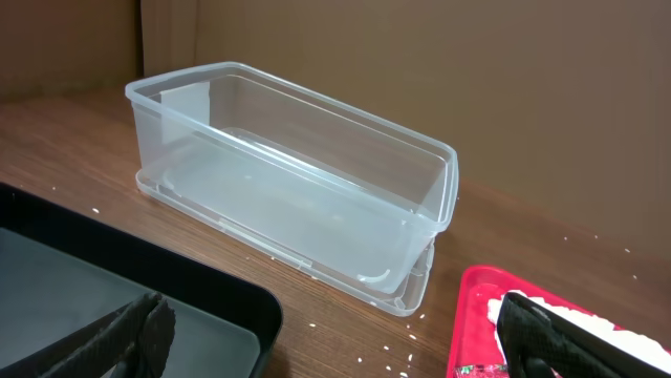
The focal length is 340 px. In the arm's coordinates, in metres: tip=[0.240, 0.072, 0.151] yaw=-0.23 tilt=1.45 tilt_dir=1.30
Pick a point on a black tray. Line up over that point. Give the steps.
Black tray: at (78, 268)
Where the gripper would land: below the picture
Error right in the picture ≈ -0.164 m
Error up in the picture ≈ 0.128 m
Picture right, in the arm's axes = (cos(yaw), sin(yaw)) = (cos(-0.23), sin(-0.23)) = (0.974, -0.228)
Picture up, in the arm's axes = (-sin(yaw), cos(yaw)) = (0.228, 0.974)
Move = error right · picture right + error up · picture up = -0.164 · (0.974, -0.228) + 0.128 · (0.228, 0.974) = (-0.131, 0.162) m
Target = tip + move = (0.240, 0.072) + (-0.131, 0.162) = (0.109, 0.234) m
Distance to move = √((-0.131)² + 0.162²) = 0.208 m
Lined up already (within 0.02 m)? 0.208 ≥ 0.02, so no
